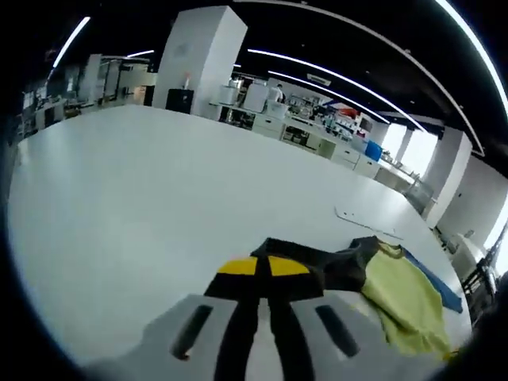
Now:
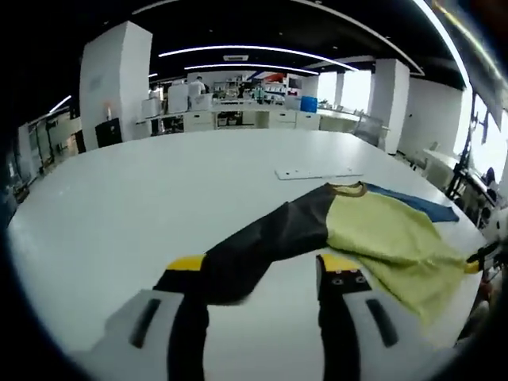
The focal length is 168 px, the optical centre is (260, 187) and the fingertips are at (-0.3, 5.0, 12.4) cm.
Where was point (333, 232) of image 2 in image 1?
[369, 282]
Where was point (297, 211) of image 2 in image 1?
[346, 252]
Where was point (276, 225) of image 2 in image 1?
[327, 258]
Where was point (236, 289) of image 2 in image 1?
[285, 302]
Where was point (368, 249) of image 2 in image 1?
[388, 306]
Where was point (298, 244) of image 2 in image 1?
[339, 282]
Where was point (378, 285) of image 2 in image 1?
[383, 339]
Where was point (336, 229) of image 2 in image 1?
[371, 280]
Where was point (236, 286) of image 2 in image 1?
[285, 299]
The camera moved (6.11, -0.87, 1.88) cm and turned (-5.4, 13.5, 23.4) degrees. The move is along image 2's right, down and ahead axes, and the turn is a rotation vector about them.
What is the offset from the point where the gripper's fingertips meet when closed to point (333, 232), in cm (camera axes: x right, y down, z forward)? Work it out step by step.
In image 1: (369, 282)
Lens distortion: too large to triangulate
Depth ≈ 26.1 cm
Right of the camera ≈ 12.5 cm
Down from the camera ≈ 7.6 cm
From the fingertips = (right, down, depth) − fingertips = (12.5, 7.6, 26.1) − (-0.3, 5.0, 12.4) = (12.8, 2.6, 13.7) cm
Between the fingers? no
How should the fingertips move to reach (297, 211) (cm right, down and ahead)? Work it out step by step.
In image 1: (346, 252)
Lens distortion: too large to triangulate
Depth ≈ 31.5 cm
Right of the camera = (x − centre x) × depth ÷ focal length = (297 − 260) × 31.5 ÷ 168 = 6.9 cm
Down from the camera = (y − centre y) × depth ÷ focal length = (211 − 187) × 31.5 ÷ 168 = 4.5 cm
From the fingertips = (right, down, depth) − fingertips = (6.9, 4.5, 31.5) − (-0.3, 5.0, 12.4) = (7.2, -0.5, 19.1) cm
Between the fingers? no
